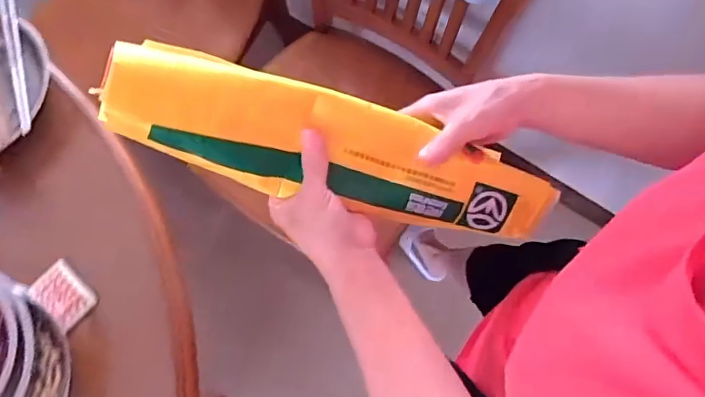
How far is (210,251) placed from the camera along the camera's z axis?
127.3cm

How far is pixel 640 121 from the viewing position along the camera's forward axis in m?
0.411

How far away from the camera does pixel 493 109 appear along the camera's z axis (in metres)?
0.419

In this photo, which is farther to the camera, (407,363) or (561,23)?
(561,23)

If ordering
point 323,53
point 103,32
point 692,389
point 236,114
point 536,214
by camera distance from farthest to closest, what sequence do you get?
1. point 103,32
2. point 323,53
3. point 536,214
4. point 236,114
5. point 692,389

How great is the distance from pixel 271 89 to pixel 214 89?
1.64 inches

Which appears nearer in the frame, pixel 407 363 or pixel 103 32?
pixel 407 363

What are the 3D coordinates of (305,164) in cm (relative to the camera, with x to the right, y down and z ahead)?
(-3.7, -2.6, 39.7)

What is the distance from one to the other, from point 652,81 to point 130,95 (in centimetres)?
39.6

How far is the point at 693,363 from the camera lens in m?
0.214

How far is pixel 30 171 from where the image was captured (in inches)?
26.61

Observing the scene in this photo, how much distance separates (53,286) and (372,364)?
0.369 metres

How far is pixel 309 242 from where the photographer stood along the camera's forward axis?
40.1 centimetres

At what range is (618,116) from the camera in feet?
1.361

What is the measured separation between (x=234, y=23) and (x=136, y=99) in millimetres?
934

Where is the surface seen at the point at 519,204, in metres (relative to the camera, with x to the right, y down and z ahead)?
(0.152, 0.005, 0.464)

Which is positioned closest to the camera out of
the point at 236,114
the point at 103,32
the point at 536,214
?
the point at 236,114

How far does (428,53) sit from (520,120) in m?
0.535

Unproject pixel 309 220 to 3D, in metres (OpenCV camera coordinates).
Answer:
(-0.034, 0.017, 0.400)

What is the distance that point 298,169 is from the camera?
410 millimetres

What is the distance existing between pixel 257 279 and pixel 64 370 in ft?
2.764

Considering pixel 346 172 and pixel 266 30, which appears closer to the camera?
pixel 346 172

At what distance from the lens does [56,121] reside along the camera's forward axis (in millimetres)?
680
